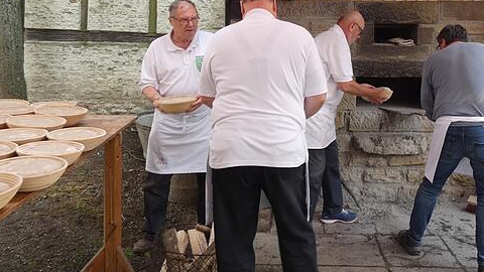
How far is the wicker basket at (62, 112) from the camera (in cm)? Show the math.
Opposite edges: (35, 113), (87, 113)
True size ≈ 35.8 cm
Size in pixels = 87 - 35 = 52 px
Focal length ≈ 480 px
Depth = focal length × true size / size in pixels = 480 × 35.8 / 52 = 330.5 cm
